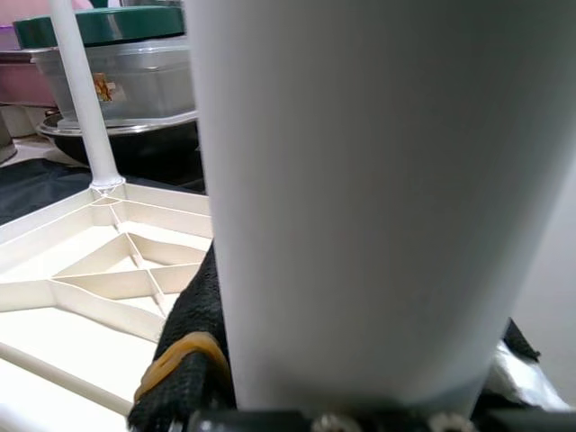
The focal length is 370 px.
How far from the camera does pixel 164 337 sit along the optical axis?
7.2cm

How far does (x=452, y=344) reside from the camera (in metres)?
0.06

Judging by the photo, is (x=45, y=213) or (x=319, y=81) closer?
(x=319, y=81)

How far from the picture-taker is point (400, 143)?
47 mm

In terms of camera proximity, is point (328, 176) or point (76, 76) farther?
point (76, 76)

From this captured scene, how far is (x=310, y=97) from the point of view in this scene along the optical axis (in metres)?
0.05

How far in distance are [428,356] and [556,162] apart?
0.04 m

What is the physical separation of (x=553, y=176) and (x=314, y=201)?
0.112ft

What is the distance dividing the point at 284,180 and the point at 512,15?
0.109ft

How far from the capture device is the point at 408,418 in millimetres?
66

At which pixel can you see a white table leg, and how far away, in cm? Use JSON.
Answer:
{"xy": [359, 197], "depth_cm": 5.1}

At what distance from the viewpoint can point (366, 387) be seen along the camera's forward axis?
65mm

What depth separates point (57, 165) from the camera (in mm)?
505

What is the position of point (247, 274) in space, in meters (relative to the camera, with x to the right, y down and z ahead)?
(-0.007, 0.011, 0.064)

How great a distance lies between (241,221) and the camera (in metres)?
0.06

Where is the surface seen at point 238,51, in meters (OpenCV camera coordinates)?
(-0.007, -0.022, 0.049)

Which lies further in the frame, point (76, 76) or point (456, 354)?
point (76, 76)

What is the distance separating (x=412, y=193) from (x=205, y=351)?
0.05 metres
